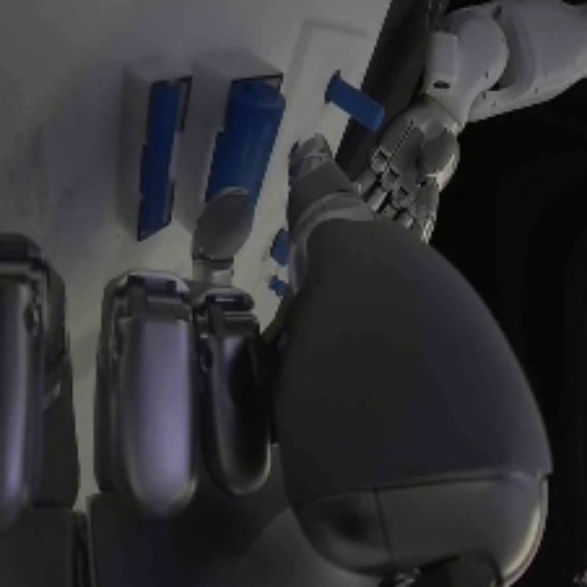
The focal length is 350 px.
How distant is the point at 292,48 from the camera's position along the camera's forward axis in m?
0.182

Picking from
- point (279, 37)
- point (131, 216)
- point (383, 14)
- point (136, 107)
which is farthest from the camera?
point (383, 14)

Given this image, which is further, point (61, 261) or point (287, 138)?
point (287, 138)

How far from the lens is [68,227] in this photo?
0.111 meters

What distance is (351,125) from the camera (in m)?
0.383

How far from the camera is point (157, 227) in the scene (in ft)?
0.465

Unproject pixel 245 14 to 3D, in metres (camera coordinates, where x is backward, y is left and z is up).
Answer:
(-0.134, 0.020, 0.099)

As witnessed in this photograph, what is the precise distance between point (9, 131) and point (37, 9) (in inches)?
1.13

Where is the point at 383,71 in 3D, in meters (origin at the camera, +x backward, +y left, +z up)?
(-0.381, -0.112, 0.212)

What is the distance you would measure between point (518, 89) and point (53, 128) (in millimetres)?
519

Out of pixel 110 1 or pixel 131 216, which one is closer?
pixel 110 1

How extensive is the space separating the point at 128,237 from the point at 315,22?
5.98 inches

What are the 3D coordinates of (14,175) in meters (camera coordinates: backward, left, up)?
(-0.081, 0.083, 0.027)

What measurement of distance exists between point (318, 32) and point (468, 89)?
0.292 meters

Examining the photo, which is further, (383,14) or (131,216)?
(383,14)

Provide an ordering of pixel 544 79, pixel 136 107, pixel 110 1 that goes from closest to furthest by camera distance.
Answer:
pixel 110 1
pixel 136 107
pixel 544 79

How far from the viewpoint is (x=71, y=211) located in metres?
0.109

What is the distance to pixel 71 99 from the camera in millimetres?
87

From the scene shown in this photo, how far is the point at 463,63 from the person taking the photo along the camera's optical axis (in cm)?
37.1

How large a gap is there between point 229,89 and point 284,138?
9.9 centimetres

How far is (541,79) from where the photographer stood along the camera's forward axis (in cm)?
36.5

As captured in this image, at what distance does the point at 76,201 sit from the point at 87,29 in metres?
0.050

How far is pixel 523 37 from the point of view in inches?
14.13
